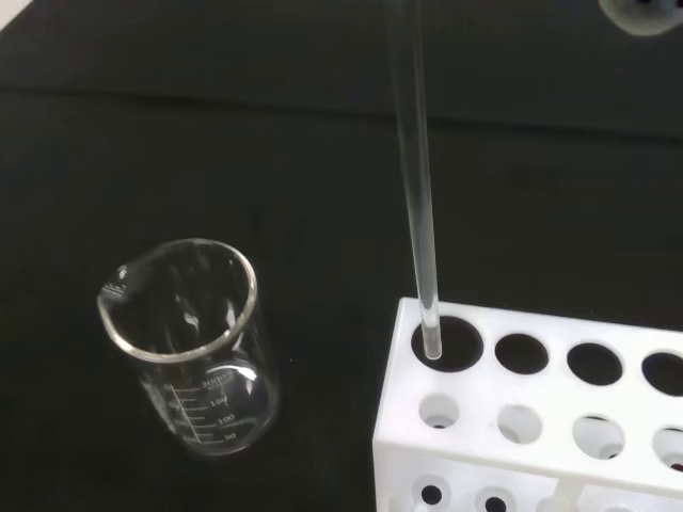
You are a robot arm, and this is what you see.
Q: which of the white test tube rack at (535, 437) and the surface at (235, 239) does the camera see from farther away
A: The surface at (235, 239)
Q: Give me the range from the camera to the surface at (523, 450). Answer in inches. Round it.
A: About 10 inches
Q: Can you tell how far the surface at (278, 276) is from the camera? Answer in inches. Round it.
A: About 17 inches
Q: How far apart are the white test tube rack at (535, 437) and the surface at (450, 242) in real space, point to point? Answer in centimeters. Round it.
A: About 20 centimeters
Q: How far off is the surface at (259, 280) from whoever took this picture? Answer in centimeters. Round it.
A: About 42 centimeters
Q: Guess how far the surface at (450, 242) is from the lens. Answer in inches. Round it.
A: About 17 inches
